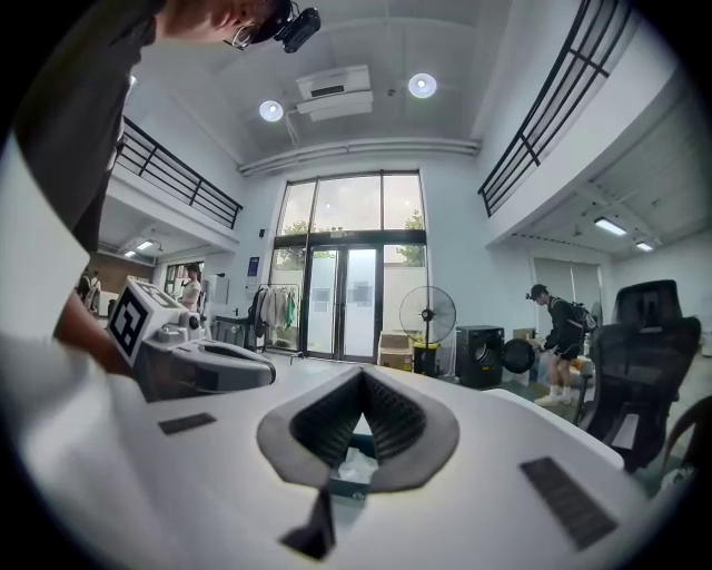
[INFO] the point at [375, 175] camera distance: 390cm
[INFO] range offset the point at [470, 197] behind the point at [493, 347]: 116cm
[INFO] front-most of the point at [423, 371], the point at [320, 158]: The point at [423, 371]
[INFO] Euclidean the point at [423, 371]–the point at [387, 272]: 198cm
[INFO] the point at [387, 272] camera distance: 344cm
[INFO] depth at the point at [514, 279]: 278cm
